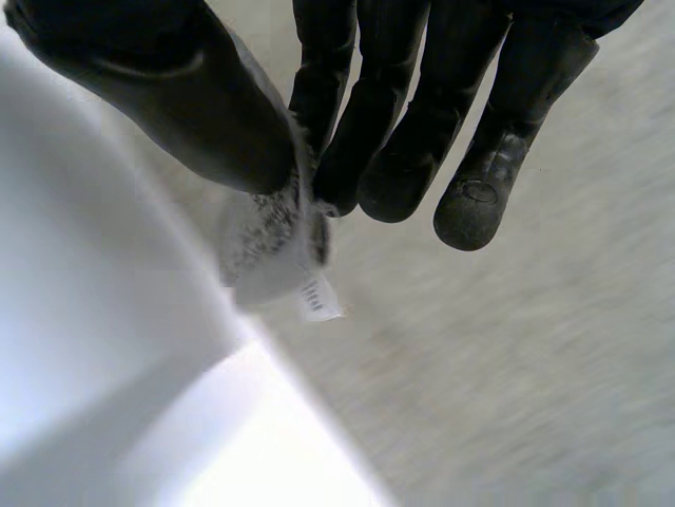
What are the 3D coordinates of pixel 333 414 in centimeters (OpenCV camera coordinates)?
(0.0, 25.2, 63.5)

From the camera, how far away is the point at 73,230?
46.8 cm

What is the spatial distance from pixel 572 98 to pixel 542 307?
0.865 feet

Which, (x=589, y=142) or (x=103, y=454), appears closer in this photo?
(x=103, y=454)

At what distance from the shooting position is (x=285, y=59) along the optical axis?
600 millimetres

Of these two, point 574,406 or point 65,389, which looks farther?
point 574,406

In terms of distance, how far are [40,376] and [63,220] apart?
0.21 meters

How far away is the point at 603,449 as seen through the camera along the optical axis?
535 mm

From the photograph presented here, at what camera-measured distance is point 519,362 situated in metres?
0.55

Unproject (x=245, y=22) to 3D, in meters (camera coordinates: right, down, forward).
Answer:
(-0.131, -0.336, 0.611)

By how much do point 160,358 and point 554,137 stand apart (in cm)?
53.2

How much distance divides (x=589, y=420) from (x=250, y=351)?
45.9 cm

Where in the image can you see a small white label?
(315,298)

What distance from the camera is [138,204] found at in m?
0.60

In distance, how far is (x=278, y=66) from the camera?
60.3 cm

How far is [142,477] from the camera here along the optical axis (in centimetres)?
34.0

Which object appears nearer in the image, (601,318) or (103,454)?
(103,454)

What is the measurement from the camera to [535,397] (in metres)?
0.55
